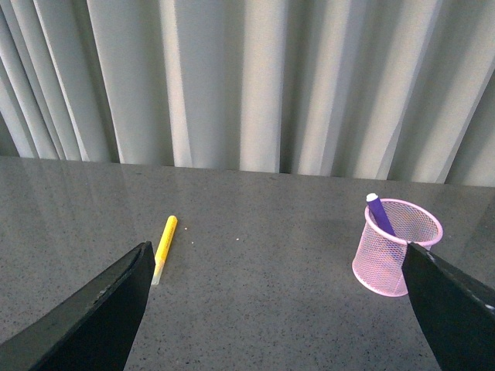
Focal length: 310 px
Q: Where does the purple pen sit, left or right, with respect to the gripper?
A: right
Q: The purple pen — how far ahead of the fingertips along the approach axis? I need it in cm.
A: 24.4 cm
